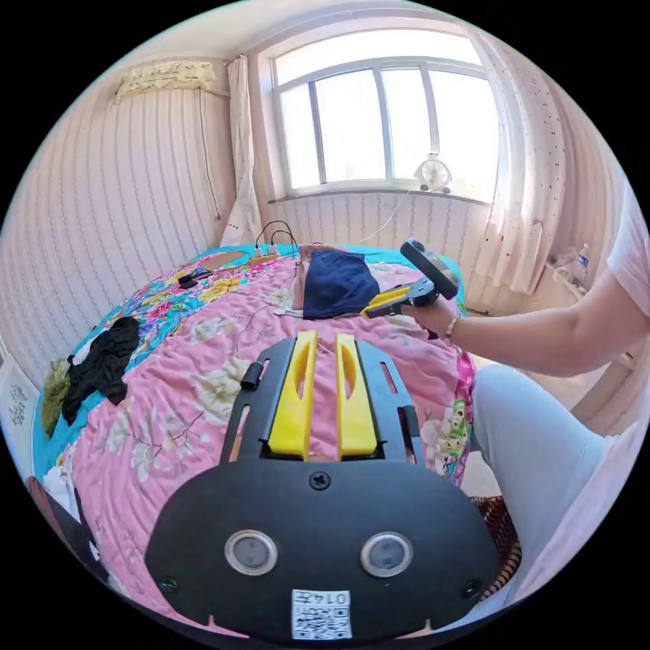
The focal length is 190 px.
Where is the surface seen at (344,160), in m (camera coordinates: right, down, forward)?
(0.153, -1.432, 1.203)

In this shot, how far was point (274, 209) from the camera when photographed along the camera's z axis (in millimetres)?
1596

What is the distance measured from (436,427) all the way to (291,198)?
1.861m

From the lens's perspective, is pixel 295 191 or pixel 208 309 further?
pixel 295 191

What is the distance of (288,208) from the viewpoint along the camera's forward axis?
1.531m

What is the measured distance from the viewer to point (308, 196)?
1379 mm

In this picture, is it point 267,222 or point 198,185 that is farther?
point 267,222

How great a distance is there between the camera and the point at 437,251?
1209mm

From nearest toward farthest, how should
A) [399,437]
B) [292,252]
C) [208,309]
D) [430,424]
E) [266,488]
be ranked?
[266,488] < [399,437] < [430,424] < [208,309] < [292,252]

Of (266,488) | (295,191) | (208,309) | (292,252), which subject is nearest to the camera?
(266,488)

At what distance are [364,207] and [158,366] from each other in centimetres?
154.4

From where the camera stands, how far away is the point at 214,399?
34.1 cm

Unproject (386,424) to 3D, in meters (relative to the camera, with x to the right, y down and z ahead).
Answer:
(0.024, 0.036, 0.068)

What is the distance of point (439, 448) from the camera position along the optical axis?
0.761 ft

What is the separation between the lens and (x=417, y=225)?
1157mm

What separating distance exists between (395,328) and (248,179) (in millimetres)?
1815

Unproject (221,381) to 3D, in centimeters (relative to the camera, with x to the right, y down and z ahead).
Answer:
(-23.0, 10.8, 37.1)

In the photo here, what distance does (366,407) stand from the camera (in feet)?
0.244

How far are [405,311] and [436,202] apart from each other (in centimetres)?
123.2

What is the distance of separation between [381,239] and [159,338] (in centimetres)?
152.3

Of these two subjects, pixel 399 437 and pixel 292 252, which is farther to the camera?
pixel 292 252

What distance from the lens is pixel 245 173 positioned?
124.9cm

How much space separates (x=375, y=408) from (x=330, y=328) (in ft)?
1.258
